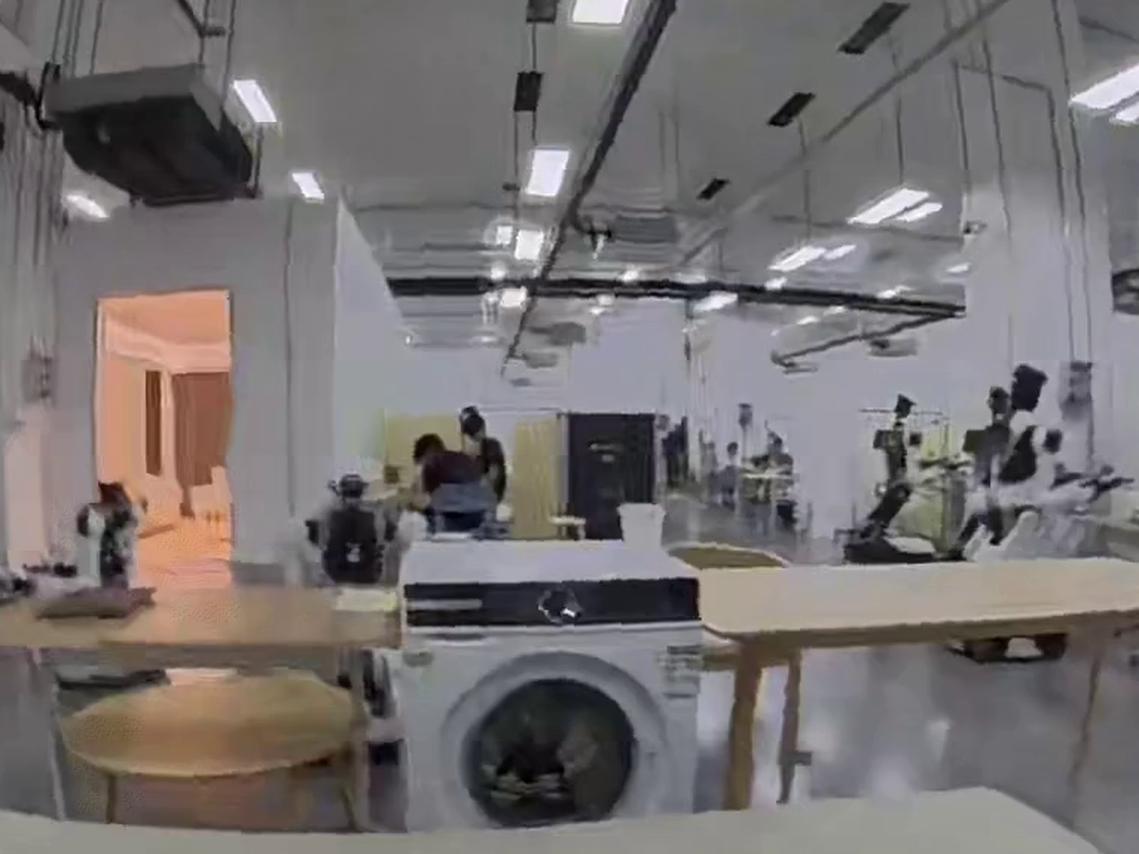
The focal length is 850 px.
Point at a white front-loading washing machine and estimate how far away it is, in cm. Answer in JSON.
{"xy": [550, 665], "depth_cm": 159.6}
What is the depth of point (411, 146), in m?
7.875
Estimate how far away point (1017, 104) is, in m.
5.544
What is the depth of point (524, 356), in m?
7.999
